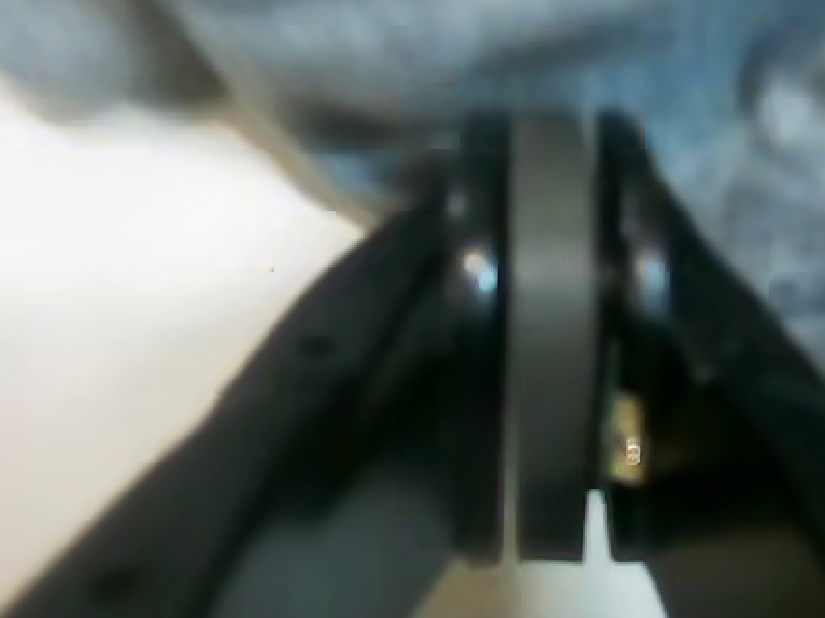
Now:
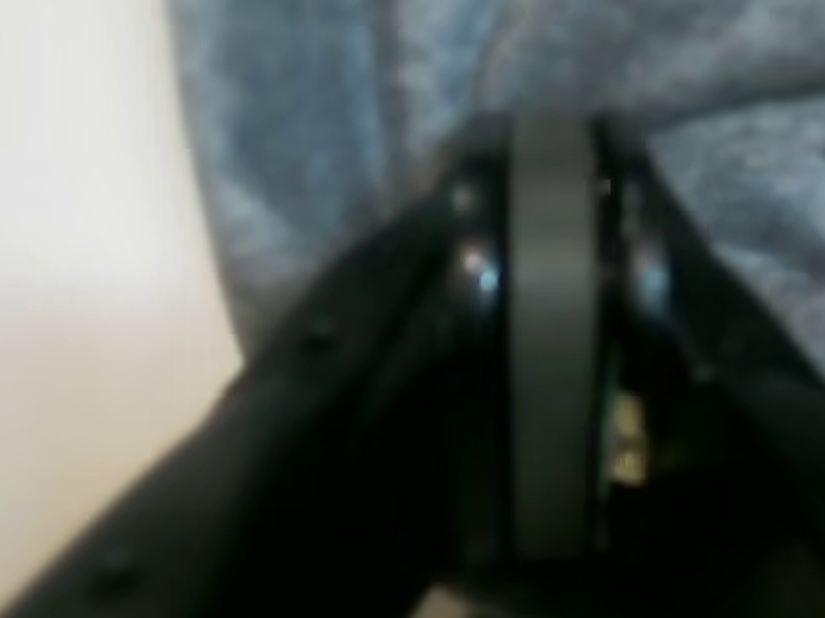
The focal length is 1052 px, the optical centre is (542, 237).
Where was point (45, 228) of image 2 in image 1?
out of view
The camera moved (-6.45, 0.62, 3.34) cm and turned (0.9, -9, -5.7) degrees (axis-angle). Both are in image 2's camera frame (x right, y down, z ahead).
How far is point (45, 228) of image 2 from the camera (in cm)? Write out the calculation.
In image 1: out of view, so can't triangulate
Estimated depth ≈ 14.5 cm
